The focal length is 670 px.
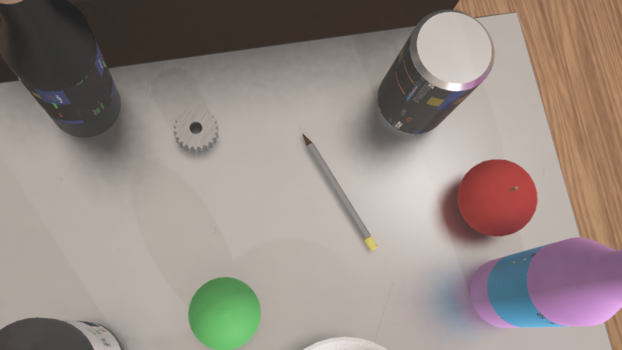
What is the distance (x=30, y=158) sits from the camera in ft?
1.870

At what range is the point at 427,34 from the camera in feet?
1.660

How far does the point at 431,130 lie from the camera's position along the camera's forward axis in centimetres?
61.4

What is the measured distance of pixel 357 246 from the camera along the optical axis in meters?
0.587

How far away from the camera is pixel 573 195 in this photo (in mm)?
1321

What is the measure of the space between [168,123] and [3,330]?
0.793ft

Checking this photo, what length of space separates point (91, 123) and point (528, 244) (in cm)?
39.3

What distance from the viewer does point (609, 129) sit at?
1364mm

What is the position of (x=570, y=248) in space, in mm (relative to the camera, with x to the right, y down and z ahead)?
(173, 49, 450)

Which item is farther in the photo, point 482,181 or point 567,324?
point 482,181

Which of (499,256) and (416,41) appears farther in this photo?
(499,256)

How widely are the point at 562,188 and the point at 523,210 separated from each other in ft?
0.302

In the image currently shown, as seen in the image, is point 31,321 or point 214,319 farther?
point 214,319

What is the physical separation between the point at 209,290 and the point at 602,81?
1.138 meters

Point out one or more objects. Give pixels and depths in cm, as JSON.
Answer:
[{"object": "ball", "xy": [224, 313], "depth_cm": 50.5}, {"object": "pencil", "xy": [340, 194], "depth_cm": 58.8}, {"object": "can", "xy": [435, 71], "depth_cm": 50.0}, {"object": "gear", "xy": [191, 123], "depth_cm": 57.6}]

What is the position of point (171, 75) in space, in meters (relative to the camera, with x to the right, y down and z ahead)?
(-0.124, -0.089, 0.602)

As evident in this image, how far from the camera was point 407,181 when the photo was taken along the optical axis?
60.6cm

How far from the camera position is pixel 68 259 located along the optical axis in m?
0.555
